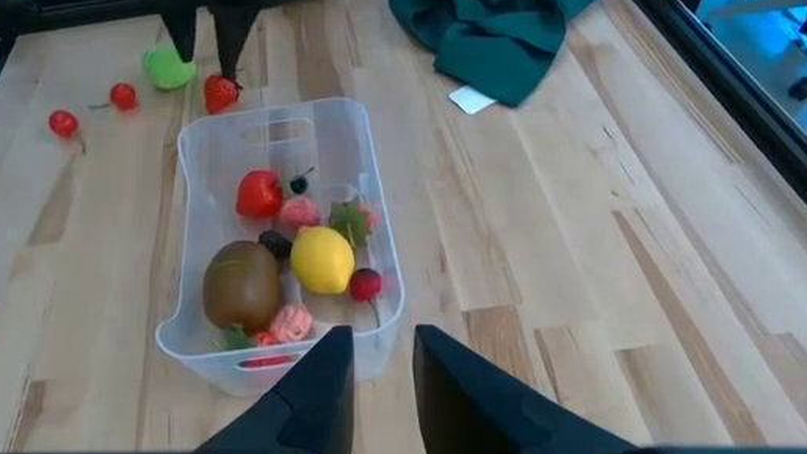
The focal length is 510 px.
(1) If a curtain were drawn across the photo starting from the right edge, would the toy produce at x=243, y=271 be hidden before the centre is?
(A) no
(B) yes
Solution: A
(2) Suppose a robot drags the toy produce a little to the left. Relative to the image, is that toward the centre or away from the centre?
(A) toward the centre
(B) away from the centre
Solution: B
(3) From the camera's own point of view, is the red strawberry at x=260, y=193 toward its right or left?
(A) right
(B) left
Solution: B
